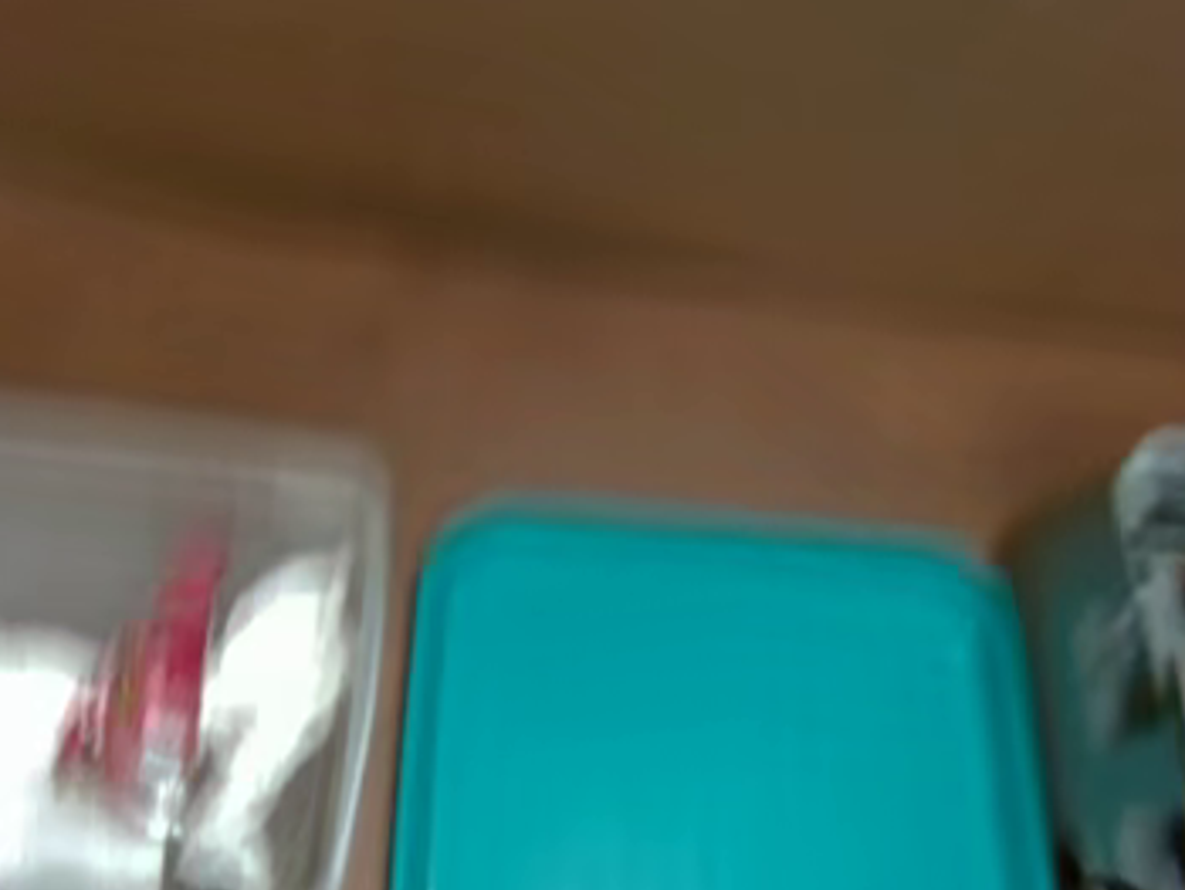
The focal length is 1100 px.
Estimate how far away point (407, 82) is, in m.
0.529
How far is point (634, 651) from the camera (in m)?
0.544
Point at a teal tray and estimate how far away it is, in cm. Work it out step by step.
Position in the image: (722, 861)
Endpoints: (397, 820), (1041, 820)
Apparent size = 1041 - 397 = 644 px
True size ≈ 30.6 cm
Depth = focal length × true size / apparent size = 1100 × 30.6 / 644 = 52.3 cm
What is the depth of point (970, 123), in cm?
52.3
